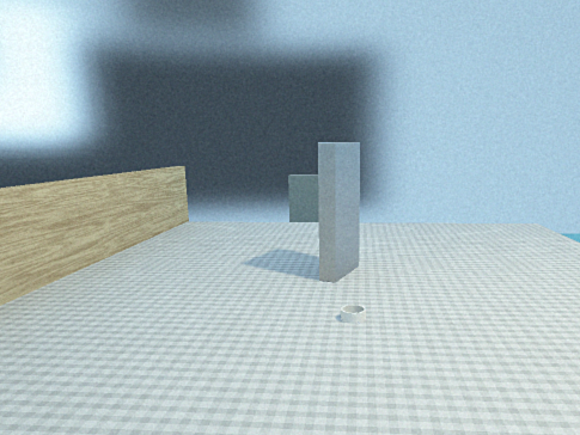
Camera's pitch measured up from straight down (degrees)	81
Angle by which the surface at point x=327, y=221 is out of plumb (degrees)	0
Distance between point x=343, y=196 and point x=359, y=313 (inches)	9.8
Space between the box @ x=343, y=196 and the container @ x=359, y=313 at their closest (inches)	5.8
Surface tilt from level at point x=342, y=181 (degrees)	90
